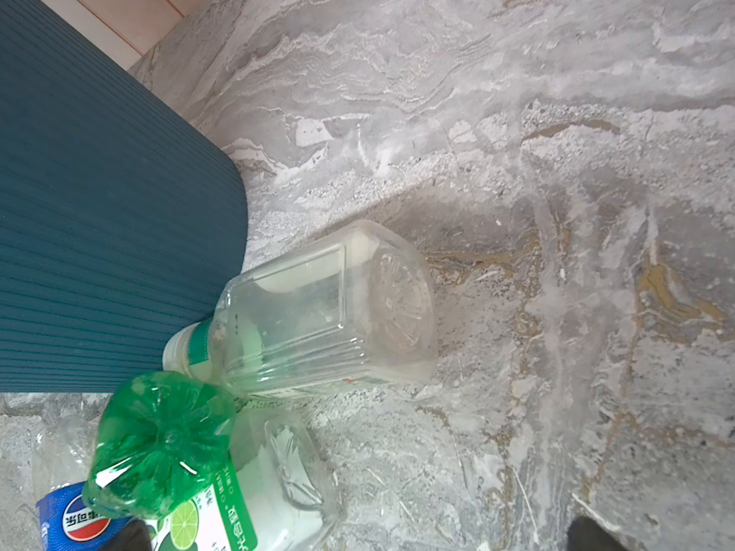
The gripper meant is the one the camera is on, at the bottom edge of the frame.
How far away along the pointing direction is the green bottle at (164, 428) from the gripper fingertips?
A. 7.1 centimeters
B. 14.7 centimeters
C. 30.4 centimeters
A

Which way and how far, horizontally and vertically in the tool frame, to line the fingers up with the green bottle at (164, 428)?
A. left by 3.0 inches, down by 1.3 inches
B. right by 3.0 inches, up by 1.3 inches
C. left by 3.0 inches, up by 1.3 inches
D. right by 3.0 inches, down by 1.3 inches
A

